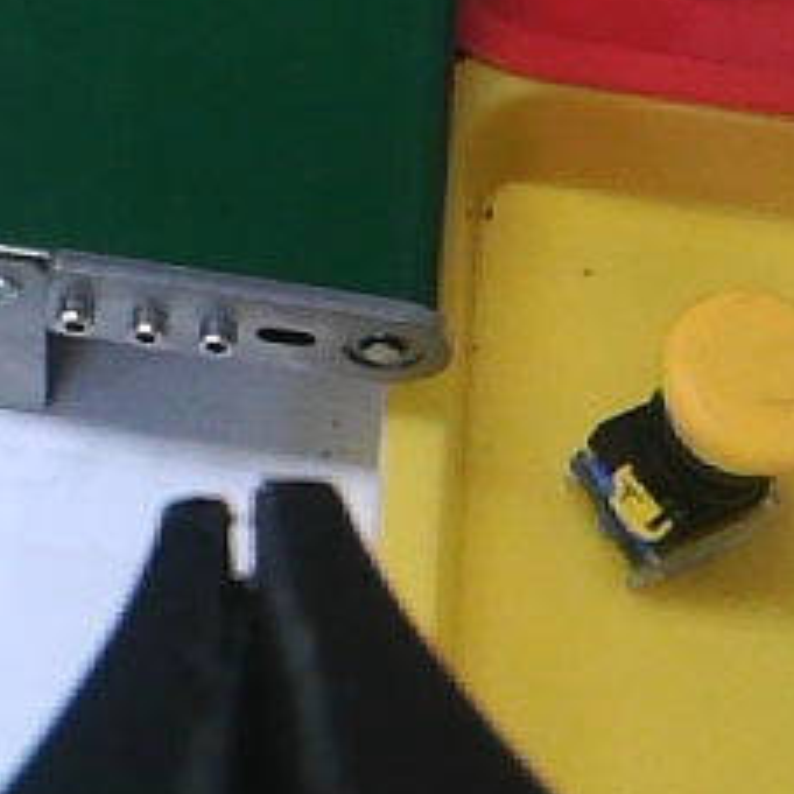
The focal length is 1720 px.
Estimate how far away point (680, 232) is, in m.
0.430
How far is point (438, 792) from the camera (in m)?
0.078
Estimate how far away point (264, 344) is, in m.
0.346
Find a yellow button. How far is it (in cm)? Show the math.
Position in the image: (757, 379)
Endpoints: (759, 292), (759, 473)
Span in the image = 473 - 292 = 181 px
True span: about 3.6 cm
Depth = focal length * true span / span in the image = 1720 * 3.6 / 181 = 34.2 cm
